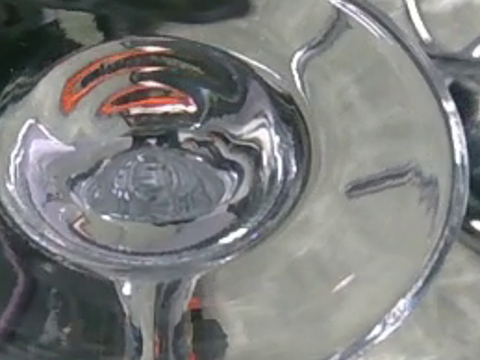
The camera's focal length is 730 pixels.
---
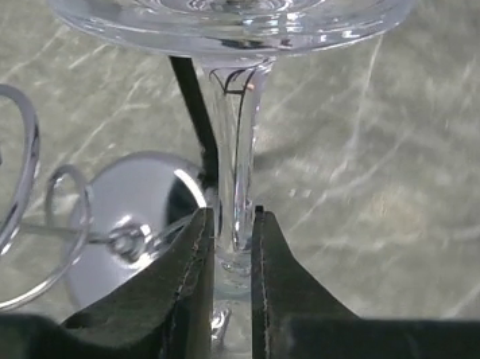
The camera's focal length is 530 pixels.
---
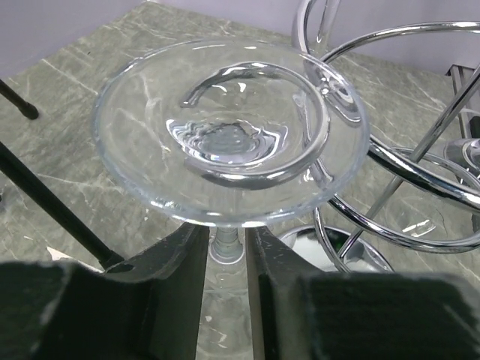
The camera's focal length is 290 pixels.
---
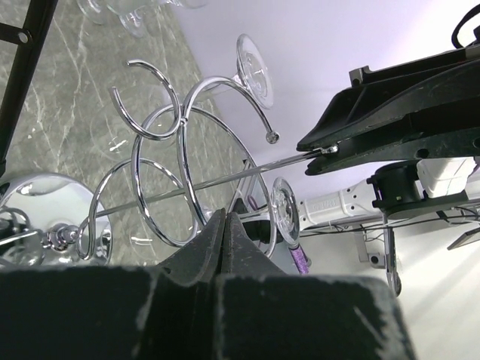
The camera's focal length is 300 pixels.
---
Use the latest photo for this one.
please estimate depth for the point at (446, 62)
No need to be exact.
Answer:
204 millimeters
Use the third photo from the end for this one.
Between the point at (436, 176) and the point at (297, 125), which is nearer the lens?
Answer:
The point at (436, 176)
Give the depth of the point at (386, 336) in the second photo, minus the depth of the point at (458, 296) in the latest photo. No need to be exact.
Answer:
-1199 millimeters
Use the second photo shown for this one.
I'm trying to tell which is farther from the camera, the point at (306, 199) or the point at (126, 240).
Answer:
The point at (126, 240)
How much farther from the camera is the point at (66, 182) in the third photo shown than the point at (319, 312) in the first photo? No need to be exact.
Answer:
247 millimeters
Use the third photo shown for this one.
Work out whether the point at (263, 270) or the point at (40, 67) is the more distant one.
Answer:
The point at (40, 67)
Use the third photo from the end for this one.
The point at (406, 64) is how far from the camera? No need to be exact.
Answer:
359 millimeters
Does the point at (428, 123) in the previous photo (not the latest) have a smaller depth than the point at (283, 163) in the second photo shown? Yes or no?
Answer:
No
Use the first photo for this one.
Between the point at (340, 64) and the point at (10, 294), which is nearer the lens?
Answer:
The point at (10, 294)
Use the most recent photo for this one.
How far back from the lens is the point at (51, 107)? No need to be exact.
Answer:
359 millimeters
